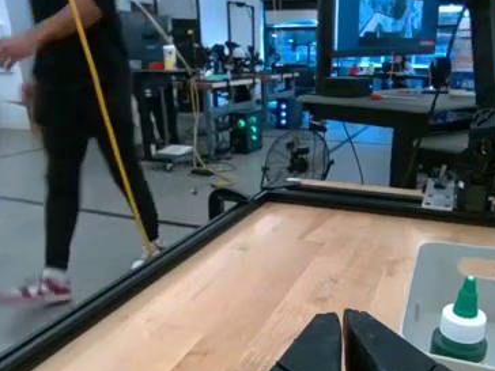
<question>Please tell me the depth of the placed bottle at pixel (x=461, y=333) as seen from the camera.
A: 10.9 inches B: 22.2 inches</question>
<answer>A</answer>
<question>Could you tell me the width of the placed bottle at pixel (x=461, y=333)?
A: 2.3 inches B: 1.1 inches</question>
<answer>B</answer>
<question>The length of the placed bottle at pixel (x=461, y=333) is what?
A: 2.1 inches B: 3.8 inches</question>
<answer>A</answer>
